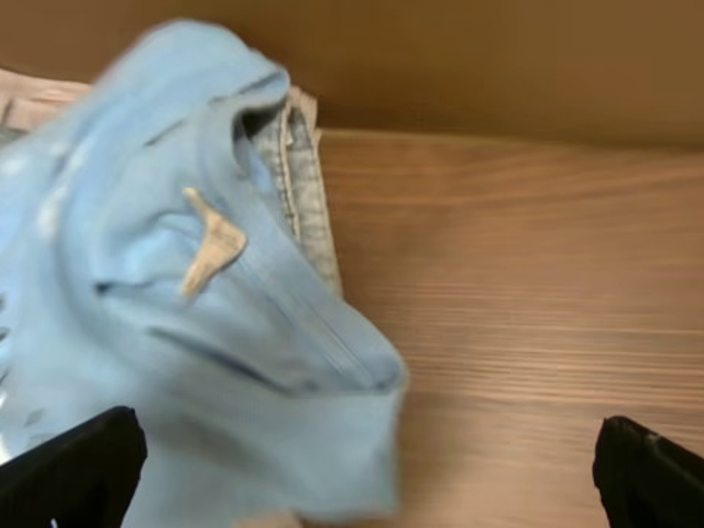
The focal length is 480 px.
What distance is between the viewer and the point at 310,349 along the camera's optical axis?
0.670 feet

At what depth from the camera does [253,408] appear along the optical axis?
20.4 cm

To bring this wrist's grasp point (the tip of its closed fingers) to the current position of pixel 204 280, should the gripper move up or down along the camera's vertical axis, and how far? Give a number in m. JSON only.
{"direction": "up", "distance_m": 0.027}

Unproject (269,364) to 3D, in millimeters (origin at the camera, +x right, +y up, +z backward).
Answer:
(-35, -43, -204)

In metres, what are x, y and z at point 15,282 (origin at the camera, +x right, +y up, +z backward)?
(-0.148, -0.008, -0.214)

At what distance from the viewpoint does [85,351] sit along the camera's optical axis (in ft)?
0.689

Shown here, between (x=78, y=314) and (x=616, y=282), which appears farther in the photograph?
(x=616, y=282)

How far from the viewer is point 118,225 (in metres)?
0.205

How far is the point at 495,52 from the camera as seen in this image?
0.827ft

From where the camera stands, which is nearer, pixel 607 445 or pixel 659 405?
pixel 607 445

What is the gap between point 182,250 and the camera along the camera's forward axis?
0.212 metres

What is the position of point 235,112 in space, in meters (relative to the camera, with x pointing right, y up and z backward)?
(-0.051, 0.066, -0.210)

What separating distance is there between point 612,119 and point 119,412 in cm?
31.6

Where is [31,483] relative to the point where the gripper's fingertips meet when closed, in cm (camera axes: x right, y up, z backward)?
(-4.7, 0.4, 2.8)

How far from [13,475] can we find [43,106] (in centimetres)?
31.8

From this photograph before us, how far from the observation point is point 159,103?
0.209 metres

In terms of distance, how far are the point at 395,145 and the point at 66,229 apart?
208 millimetres

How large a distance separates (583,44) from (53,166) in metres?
0.259

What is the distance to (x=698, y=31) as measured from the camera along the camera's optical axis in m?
0.220

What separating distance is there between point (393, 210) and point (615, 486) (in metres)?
0.246

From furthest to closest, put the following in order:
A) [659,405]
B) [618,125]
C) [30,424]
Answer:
[618,125]
[659,405]
[30,424]

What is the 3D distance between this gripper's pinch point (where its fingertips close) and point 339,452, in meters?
0.120

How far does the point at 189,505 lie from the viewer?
0.207m

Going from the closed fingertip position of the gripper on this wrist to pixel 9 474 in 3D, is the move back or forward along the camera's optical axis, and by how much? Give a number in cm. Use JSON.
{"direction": "back", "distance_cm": 2.8}

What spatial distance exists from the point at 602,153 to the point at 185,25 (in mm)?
268

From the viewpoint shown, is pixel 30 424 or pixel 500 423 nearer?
pixel 30 424

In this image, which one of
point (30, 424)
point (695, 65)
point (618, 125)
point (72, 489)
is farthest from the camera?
point (618, 125)
